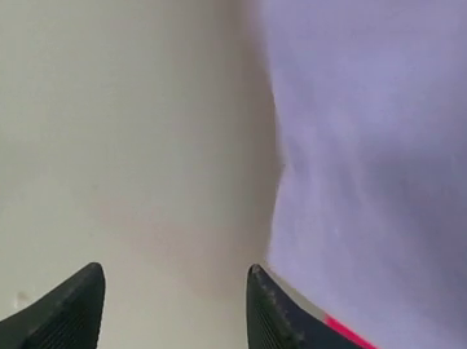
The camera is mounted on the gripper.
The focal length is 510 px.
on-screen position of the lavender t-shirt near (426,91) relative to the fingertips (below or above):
above
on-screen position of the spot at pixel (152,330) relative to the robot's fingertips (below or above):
below
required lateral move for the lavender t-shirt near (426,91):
right
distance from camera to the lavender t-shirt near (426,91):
0.174 meters
